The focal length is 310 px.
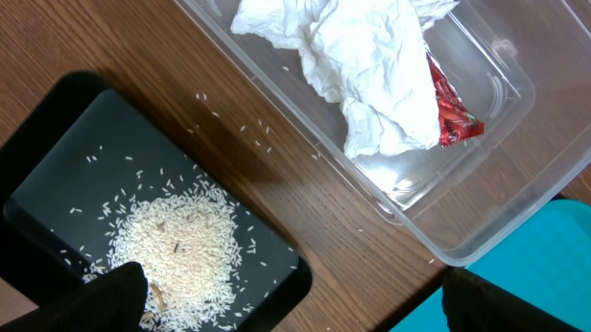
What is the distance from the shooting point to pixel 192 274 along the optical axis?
30.5 centimetres

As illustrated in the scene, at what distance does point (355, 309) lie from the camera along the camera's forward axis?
1.056 ft

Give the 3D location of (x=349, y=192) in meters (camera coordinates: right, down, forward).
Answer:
(0.053, 0.026, 0.308)

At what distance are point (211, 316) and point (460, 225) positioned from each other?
0.27 m

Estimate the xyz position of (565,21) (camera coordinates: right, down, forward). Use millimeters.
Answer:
(259, -138, 298)

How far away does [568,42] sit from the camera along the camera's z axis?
300 mm

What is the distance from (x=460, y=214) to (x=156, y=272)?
309 mm

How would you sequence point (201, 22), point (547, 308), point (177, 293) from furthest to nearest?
1. point (547, 308)
2. point (177, 293)
3. point (201, 22)

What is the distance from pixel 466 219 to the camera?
0.32 metres

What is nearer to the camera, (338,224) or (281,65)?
(281,65)

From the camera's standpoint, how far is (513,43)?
294mm

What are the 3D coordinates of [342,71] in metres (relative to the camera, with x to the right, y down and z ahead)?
(0.038, -0.075, 0.248)

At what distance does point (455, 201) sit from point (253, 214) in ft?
0.66

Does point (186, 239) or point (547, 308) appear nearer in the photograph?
point (186, 239)

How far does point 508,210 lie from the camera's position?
216mm

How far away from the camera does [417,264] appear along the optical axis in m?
0.32

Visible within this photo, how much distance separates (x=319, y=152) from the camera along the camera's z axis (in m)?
0.30

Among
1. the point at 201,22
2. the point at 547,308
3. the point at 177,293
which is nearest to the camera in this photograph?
the point at 201,22

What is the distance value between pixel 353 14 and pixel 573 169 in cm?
18.3

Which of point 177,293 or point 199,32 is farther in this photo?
point 177,293

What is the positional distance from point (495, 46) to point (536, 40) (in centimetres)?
4.4

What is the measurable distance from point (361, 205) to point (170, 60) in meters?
0.23

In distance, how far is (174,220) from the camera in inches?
11.74
